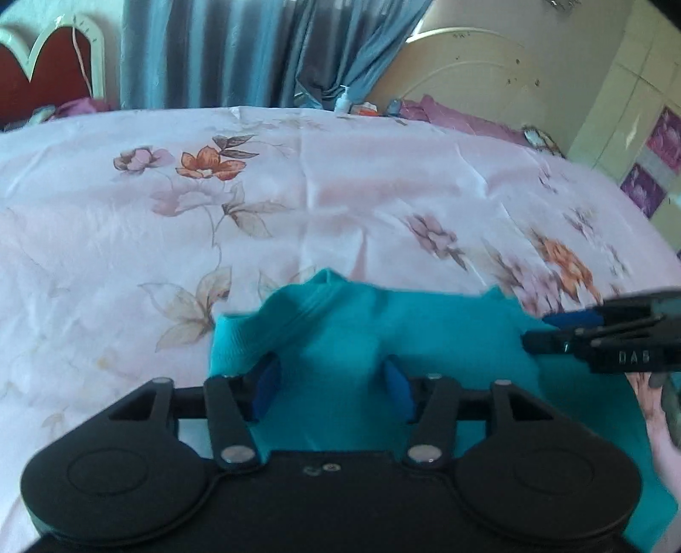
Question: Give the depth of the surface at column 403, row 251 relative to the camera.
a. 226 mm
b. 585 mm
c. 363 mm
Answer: a.

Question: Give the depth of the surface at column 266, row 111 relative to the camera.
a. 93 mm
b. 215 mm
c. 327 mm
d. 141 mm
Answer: c.

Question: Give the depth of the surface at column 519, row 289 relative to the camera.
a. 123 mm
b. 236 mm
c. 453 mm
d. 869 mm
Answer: b.

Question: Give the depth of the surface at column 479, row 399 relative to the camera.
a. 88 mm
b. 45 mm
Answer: a.

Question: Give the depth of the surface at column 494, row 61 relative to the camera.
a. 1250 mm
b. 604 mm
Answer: a.

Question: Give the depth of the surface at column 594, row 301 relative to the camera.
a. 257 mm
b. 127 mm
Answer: a.

